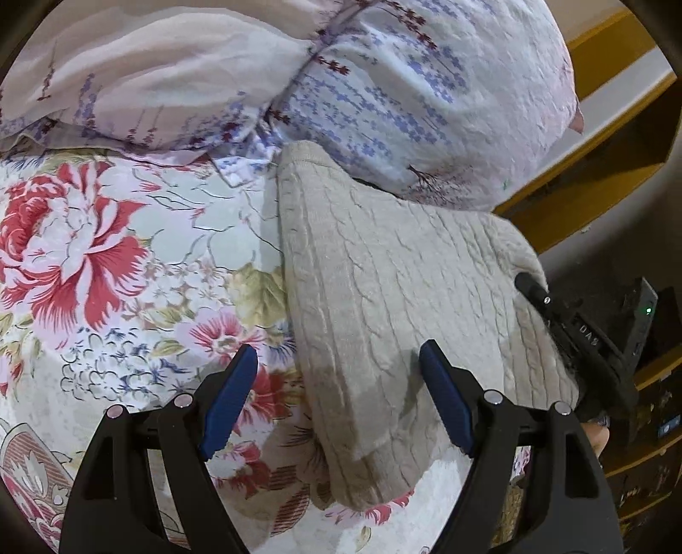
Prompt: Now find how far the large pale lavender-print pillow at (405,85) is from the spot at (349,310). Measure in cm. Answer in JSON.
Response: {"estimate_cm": 20.1}

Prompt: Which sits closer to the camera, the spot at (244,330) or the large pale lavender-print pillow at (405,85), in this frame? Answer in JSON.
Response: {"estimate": "spot at (244,330)"}

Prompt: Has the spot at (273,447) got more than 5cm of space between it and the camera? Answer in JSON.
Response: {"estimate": true}

